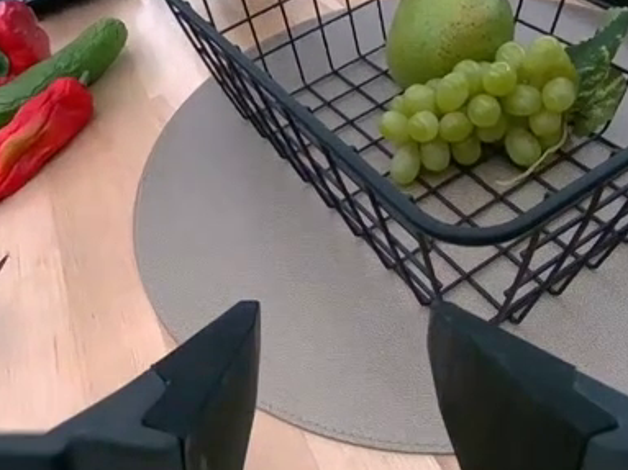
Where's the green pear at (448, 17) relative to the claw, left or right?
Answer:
Right
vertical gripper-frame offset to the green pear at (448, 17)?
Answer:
2.7 inches up
